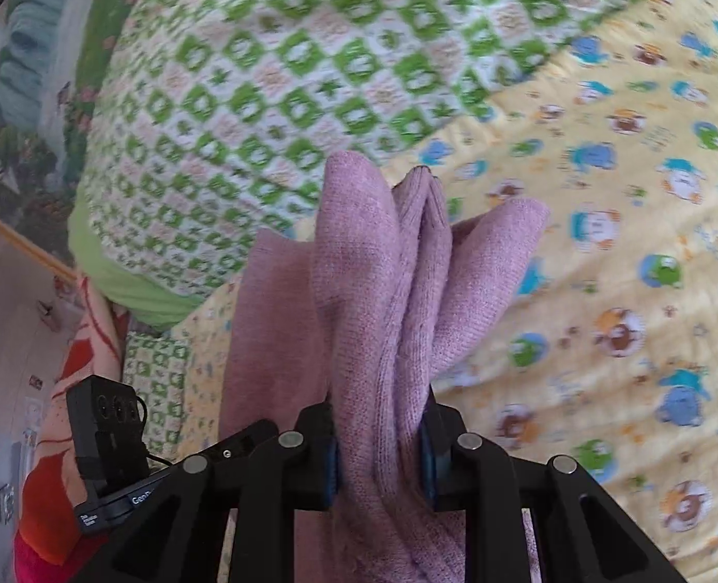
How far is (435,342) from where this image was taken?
108 millimetres

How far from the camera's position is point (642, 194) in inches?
5.30

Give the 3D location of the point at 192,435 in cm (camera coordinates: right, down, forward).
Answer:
(-35.7, 30.0, 56.1)

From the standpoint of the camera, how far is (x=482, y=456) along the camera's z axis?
0.222 ft

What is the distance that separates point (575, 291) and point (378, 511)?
0.549ft

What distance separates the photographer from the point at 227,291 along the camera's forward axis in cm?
55.6

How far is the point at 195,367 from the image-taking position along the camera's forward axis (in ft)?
1.965

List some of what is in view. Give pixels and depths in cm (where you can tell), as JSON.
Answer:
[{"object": "blanket", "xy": [638, 266], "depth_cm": 13.5}, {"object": "orange-red cloth", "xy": [70, 370]}, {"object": "green-and-white checked quilt", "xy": [277, 86], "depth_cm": 27.5}]

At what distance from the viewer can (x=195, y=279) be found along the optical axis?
57.1cm

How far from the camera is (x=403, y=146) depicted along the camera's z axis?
331 mm

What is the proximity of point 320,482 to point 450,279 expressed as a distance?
8.5 centimetres

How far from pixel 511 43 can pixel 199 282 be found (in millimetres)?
626

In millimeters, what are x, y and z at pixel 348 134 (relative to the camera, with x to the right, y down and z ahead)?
(-13, -174, 324)

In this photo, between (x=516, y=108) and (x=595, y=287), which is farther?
(x=516, y=108)

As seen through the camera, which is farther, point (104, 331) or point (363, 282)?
point (104, 331)

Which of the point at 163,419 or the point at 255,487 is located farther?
the point at 163,419

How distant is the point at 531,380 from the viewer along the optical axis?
0.164 m

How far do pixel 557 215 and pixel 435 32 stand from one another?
0.649ft
